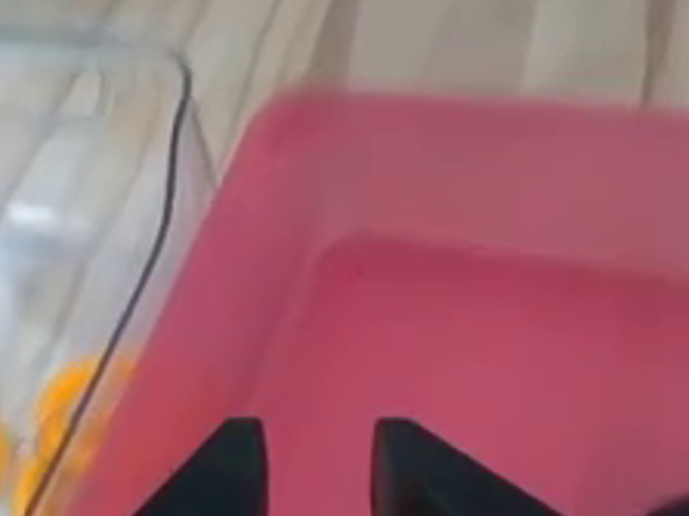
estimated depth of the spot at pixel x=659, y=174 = 31.7 cm.
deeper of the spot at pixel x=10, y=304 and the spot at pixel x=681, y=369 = The spot at pixel x=10, y=304.
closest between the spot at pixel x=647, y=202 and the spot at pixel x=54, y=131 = The spot at pixel x=647, y=202.
